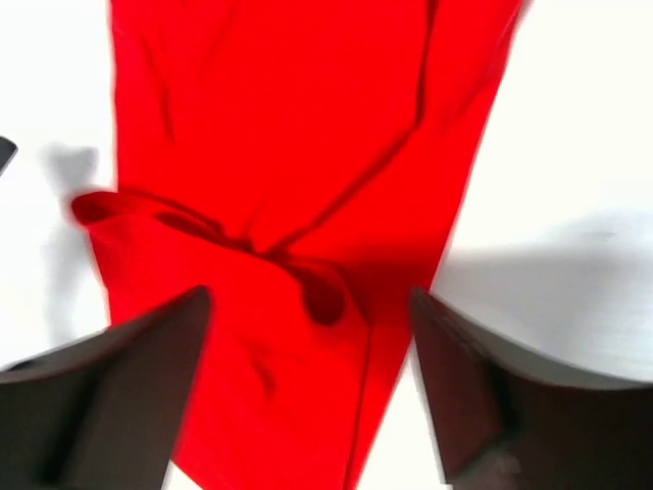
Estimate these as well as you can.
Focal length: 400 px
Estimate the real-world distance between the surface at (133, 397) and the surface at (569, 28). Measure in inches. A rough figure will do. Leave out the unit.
7
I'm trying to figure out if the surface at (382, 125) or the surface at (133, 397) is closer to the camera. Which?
surface at (133, 397)
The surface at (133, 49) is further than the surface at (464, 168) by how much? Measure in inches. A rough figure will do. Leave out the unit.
3
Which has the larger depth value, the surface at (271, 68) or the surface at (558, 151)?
surface at (271, 68)
